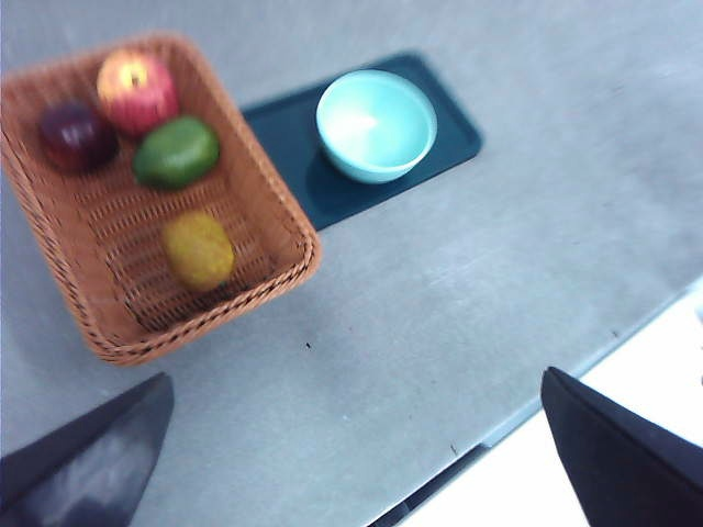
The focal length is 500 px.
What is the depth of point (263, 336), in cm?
45.2
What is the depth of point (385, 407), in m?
0.446
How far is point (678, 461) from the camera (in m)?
0.079
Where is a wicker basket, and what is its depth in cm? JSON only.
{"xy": [265, 220], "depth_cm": 46.3}
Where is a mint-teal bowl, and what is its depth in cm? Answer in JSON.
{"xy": [376, 123], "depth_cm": 56.3}
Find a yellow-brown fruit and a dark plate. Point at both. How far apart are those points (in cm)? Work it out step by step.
Yellow-brown fruit: pixel (199, 248), depth ~ 41.4 cm
Dark plate: pixel (287, 132), depth ~ 55.1 cm
Difference in the image plane ~ 14.3 cm
Depth difference = 55.1 - 41.4 = 13.7 cm
Distance = sqrt(difference in the image plane**2 + depth difference**2) = sqrt(14.3**2 + 13.7**2) = 19.8 cm
